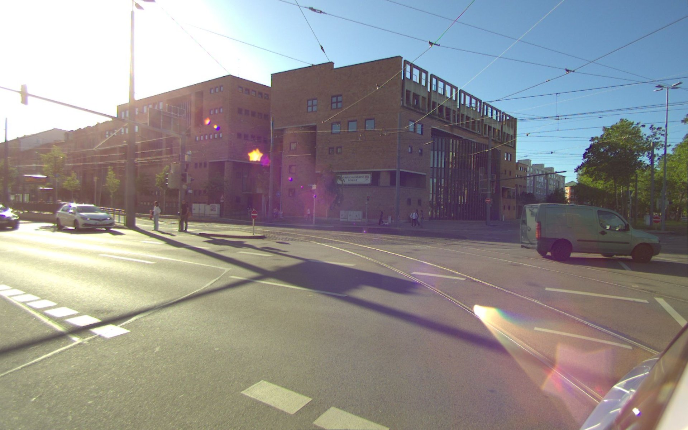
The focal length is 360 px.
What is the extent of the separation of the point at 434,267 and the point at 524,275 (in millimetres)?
2057

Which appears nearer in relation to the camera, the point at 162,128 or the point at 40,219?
the point at 162,128

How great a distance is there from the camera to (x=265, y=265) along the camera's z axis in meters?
9.13

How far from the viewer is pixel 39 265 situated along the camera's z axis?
9116mm

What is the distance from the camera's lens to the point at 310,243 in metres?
14.9

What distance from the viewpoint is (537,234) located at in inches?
460

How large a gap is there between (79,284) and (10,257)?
6.02 meters

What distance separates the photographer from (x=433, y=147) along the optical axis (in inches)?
1985

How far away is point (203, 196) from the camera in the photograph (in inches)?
2287

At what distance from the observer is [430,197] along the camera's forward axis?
49.6m

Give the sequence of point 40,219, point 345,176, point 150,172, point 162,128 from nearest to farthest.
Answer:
point 162,128 < point 40,219 < point 345,176 < point 150,172

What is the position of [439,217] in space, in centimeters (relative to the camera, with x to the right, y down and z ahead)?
(1468, 89, 5237)

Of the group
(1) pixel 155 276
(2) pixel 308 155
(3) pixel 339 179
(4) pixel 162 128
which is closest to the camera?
(1) pixel 155 276

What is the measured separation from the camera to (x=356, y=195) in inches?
1852

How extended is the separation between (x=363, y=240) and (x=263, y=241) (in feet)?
14.7

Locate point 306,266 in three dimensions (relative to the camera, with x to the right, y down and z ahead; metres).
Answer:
(-0.83, 1.36, 9.07)

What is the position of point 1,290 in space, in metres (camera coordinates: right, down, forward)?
(-6.09, 1.38, 6.41)

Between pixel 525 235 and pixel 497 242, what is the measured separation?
484 cm

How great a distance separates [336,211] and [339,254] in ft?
122

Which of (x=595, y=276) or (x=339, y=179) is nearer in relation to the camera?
(x=595, y=276)

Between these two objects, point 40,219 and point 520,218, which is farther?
point 40,219

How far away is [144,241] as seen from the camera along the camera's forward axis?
50.3 ft

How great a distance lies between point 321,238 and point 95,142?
8203 cm
